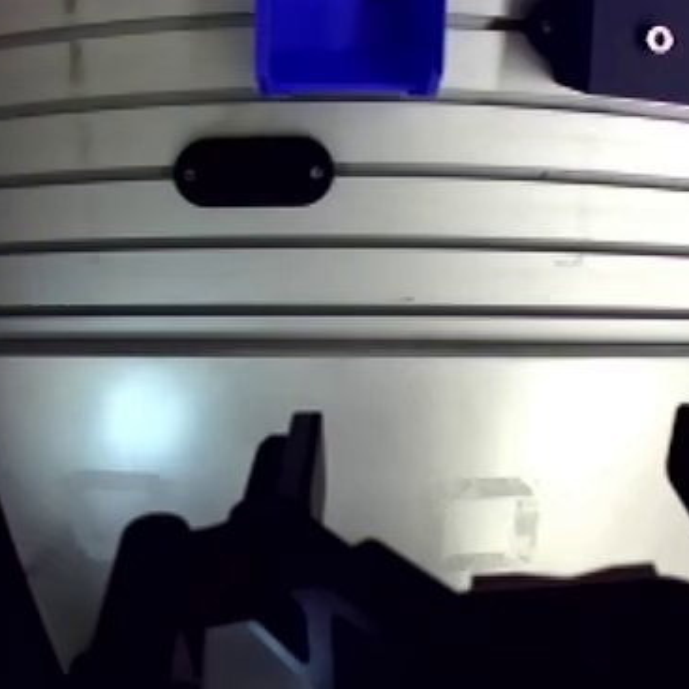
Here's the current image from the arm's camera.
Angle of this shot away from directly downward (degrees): 23
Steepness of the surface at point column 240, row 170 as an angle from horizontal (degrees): 23
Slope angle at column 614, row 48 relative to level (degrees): 2
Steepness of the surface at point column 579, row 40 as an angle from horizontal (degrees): 83
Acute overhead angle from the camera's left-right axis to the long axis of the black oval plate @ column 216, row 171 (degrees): 1
